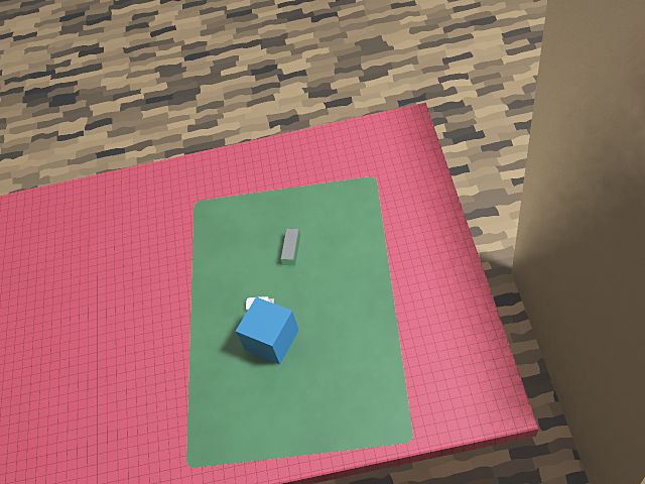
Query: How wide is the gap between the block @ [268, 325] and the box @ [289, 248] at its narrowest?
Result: 9cm
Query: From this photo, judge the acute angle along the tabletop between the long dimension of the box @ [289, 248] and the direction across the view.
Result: 83°
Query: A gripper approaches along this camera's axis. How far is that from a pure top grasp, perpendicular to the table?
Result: 35°
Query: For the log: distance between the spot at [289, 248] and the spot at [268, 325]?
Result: 15cm
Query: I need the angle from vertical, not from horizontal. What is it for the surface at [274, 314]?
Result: 90°
